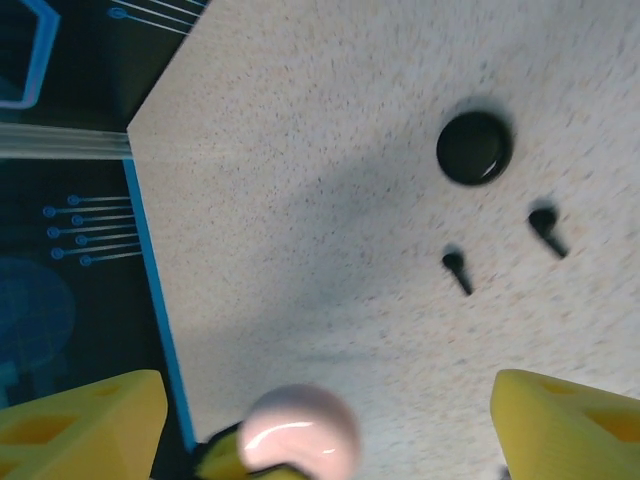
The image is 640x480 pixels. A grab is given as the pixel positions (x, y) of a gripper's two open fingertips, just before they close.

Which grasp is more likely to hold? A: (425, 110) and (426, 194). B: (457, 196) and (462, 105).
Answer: B

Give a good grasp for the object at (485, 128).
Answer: [[467, 201], [489, 96]]

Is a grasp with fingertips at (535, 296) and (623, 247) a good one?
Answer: No

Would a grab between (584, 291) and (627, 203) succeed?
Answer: No

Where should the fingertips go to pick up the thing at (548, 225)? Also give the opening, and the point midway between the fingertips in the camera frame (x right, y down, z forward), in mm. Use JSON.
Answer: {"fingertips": [[516, 242], [578, 204]], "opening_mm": 41, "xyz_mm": [137, -12, 237]}

